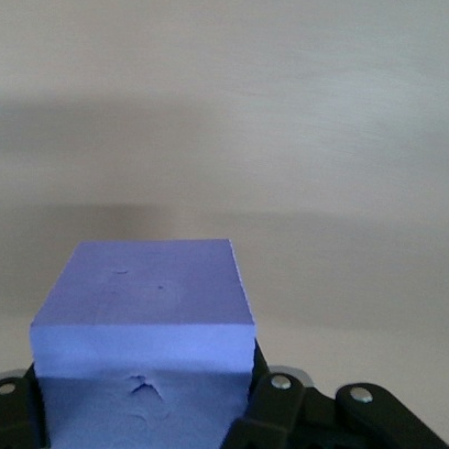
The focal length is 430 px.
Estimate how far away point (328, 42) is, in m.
0.230
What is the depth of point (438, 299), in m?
0.254
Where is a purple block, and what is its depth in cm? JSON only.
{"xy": [143, 328], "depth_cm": 11.1}
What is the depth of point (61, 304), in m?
0.122
